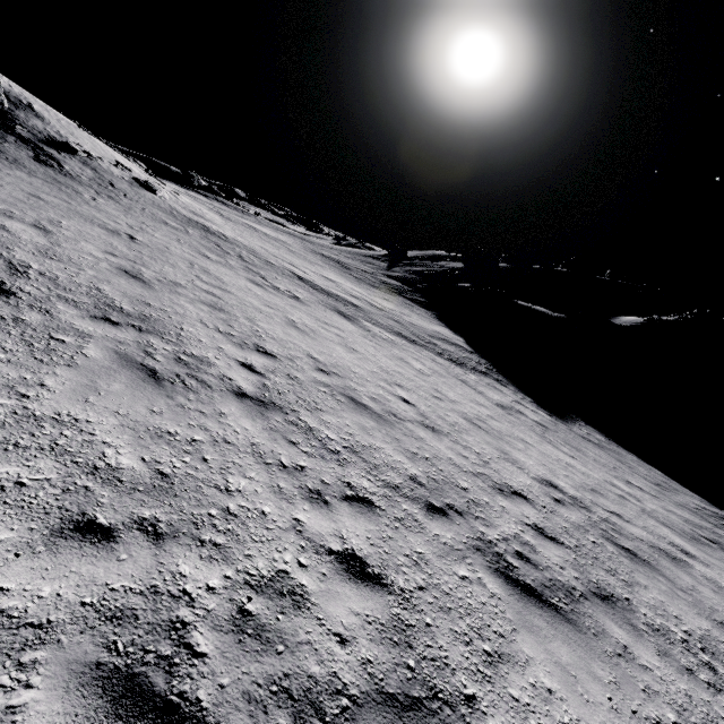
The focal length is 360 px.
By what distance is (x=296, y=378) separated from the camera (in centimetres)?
725

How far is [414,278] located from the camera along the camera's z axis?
43.7 m

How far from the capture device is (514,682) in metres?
3.28

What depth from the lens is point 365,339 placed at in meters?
13.7

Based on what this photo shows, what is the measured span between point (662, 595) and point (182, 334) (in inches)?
373

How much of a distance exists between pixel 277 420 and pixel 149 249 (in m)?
8.54

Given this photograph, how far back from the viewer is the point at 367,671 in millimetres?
2756

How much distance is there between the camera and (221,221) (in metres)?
27.1

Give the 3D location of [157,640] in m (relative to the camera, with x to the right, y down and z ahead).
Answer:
(-1.31, 1.78, 2.31)

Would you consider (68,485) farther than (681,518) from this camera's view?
No

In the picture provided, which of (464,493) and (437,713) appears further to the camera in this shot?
(464,493)

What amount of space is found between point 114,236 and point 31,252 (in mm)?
3982

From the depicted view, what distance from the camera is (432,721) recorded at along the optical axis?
2.65 metres

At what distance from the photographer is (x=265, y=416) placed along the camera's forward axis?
5.39 metres

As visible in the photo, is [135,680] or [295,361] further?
[295,361]

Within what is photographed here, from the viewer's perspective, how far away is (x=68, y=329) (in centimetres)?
503

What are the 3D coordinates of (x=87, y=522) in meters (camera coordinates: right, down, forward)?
(-2.11, 1.23, 2.78)

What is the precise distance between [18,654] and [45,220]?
10.3 metres

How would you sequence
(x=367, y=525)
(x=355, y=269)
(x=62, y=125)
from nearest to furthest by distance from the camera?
(x=367, y=525)
(x=62, y=125)
(x=355, y=269)

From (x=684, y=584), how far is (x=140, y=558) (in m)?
9.32

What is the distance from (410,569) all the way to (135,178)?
24864mm

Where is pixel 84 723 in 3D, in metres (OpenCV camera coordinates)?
(-1.42, 1.85, 1.86)

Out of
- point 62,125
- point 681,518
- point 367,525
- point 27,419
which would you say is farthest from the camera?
point 62,125
